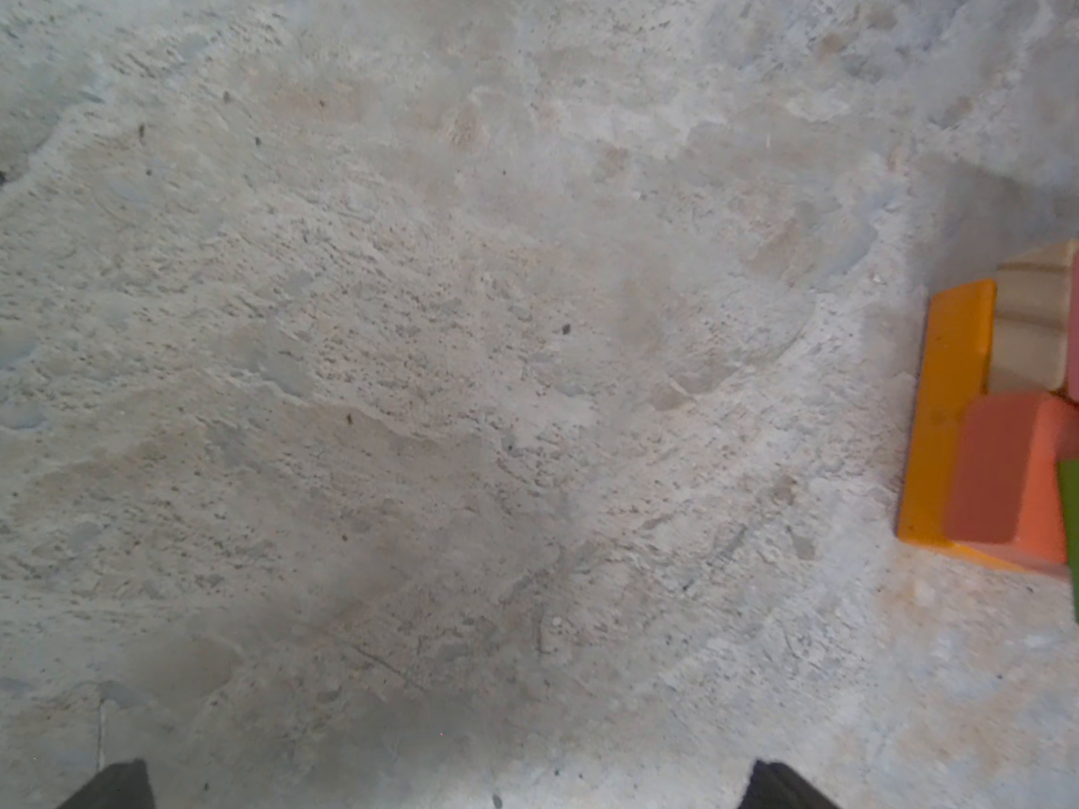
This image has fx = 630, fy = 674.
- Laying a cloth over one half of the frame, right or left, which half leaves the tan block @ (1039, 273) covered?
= right
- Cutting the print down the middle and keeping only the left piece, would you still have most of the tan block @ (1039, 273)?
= no
